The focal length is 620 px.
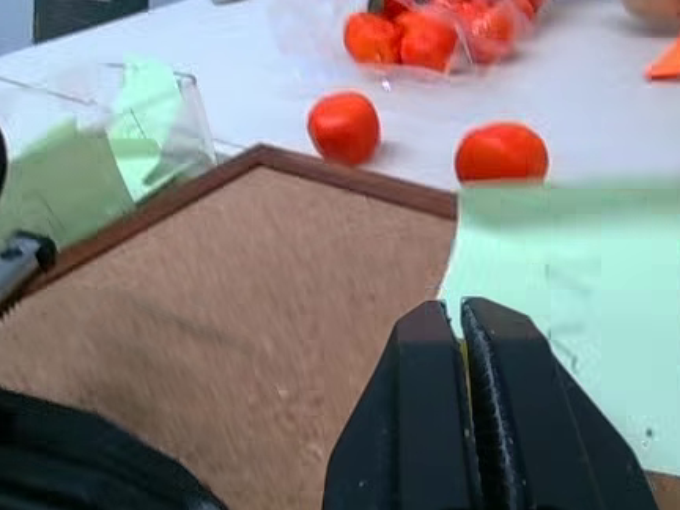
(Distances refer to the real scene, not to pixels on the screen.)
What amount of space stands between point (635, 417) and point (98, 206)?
10.18 inches

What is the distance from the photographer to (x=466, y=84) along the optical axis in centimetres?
42.3

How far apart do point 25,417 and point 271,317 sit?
0.283 ft

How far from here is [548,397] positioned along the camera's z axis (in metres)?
0.068

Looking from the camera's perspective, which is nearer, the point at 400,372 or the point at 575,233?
the point at 400,372

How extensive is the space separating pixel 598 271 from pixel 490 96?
290mm

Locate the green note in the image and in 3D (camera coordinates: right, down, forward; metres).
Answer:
(589, 314), at (0.053, 0.013, 0.128)

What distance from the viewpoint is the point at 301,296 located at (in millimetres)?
228

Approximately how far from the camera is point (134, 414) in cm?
19.0

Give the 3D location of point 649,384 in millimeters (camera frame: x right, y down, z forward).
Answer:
(62, 26, 119)

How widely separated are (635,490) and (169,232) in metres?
0.251

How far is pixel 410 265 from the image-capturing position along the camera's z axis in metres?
0.235

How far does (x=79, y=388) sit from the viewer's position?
205 millimetres

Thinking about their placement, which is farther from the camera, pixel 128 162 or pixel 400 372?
pixel 128 162

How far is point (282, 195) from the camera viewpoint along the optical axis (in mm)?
300

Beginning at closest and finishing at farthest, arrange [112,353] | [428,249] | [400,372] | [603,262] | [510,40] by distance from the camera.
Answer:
[400,372] < [603,262] < [112,353] < [428,249] < [510,40]

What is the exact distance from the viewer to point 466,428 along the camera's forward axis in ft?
0.213

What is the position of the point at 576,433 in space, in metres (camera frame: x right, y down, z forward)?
(0.025, 0.019, 0.064)
